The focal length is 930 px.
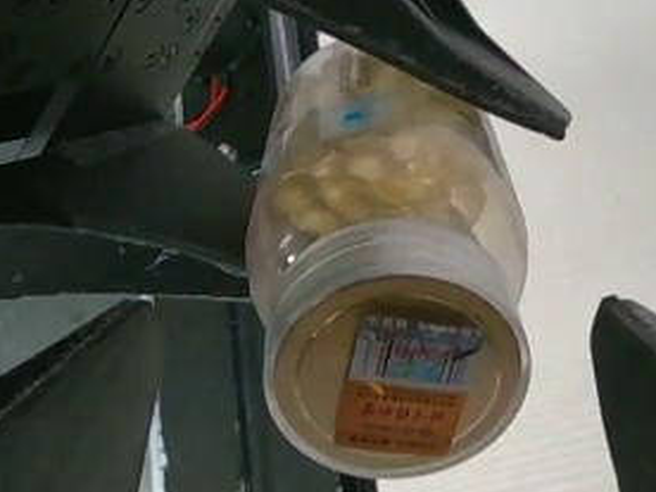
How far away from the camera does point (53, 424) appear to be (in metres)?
0.104

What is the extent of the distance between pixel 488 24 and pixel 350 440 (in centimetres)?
45.8

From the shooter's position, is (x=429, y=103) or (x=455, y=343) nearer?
(x=455, y=343)

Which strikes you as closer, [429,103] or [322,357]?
[322,357]

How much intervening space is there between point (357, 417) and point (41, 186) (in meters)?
0.075

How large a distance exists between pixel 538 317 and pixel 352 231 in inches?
14.86

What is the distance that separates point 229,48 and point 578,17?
23.5 cm

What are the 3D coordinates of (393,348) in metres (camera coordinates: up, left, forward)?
(-0.015, -0.010, 0.142)

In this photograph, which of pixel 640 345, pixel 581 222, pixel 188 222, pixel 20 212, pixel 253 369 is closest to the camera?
pixel 640 345

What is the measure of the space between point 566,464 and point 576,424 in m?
0.021

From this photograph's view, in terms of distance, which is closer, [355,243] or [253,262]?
[355,243]

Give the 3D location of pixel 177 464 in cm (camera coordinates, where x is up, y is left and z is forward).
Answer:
(-13.6, 9.3, 59.0)

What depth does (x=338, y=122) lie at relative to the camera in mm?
173

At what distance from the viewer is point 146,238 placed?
0.585ft

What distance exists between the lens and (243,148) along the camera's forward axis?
614 mm

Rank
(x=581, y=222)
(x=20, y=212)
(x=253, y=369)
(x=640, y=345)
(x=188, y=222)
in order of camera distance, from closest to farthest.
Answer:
(x=640, y=345) < (x=20, y=212) < (x=188, y=222) < (x=581, y=222) < (x=253, y=369)

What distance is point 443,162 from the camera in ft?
0.520

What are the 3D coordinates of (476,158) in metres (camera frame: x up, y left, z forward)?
(0.016, -0.027, 0.165)

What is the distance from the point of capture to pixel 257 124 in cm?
61.4

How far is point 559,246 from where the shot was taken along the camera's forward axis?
51.0 centimetres

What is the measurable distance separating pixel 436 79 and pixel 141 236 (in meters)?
0.065

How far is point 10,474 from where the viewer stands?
9.3cm

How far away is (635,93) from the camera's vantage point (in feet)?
1.670
